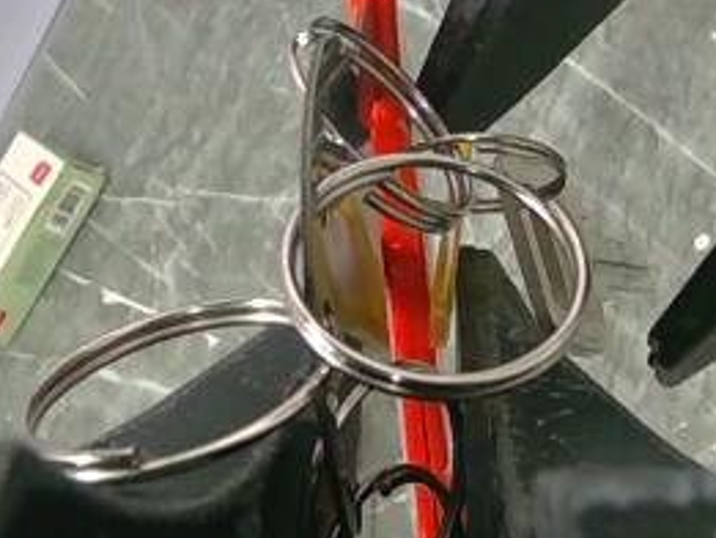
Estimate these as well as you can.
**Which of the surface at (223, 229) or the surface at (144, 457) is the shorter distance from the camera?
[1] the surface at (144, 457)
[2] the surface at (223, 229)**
1

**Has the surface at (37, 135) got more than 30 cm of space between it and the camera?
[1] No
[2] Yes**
2

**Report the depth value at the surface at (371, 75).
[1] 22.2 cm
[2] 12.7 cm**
2

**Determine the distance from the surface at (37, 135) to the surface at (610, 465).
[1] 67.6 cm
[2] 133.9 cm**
1

